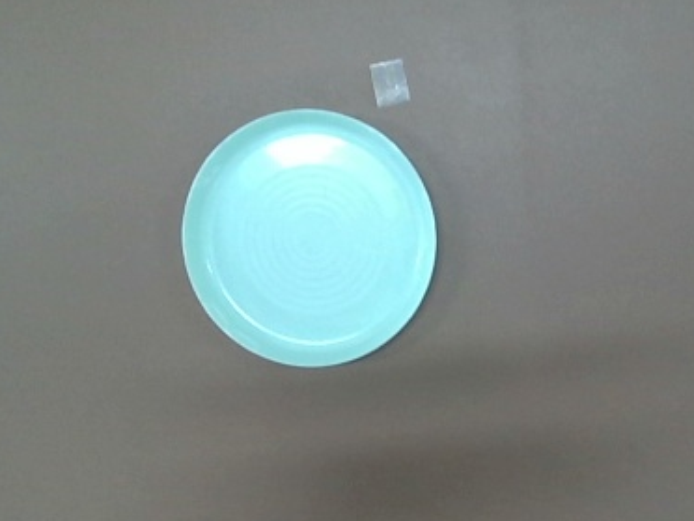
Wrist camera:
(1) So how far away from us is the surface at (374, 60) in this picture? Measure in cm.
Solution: Approximately 52.0 centimetres
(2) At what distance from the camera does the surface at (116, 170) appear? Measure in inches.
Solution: Approximately 21.7 inches
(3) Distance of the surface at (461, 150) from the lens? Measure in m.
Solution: Approximately 0.518 metres
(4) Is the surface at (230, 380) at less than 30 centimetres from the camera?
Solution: No
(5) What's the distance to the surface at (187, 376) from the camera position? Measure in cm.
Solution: Approximately 55.9 centimetres
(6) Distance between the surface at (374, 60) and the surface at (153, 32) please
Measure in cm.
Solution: Approximately 15.7 centimetres
